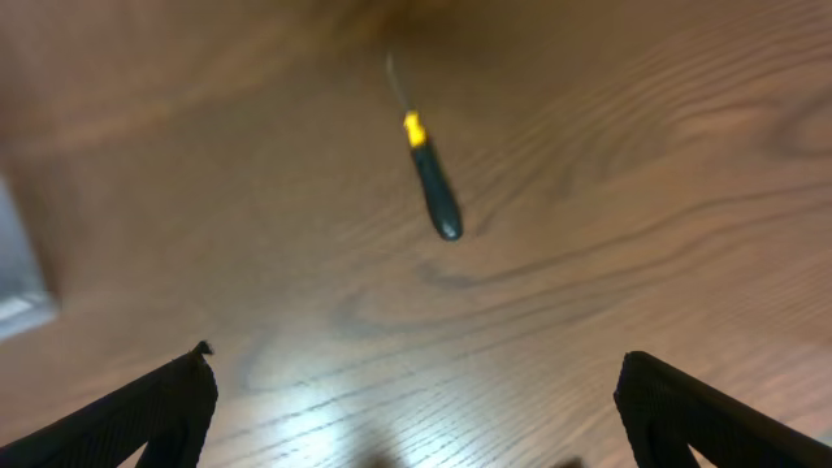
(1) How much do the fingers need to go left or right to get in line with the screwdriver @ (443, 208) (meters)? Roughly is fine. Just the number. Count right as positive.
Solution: +0.02
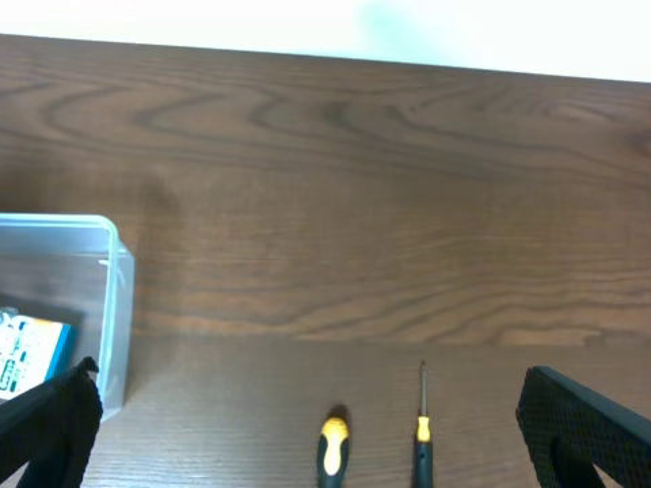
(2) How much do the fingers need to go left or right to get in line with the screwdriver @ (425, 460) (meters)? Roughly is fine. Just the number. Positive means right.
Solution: +0.12
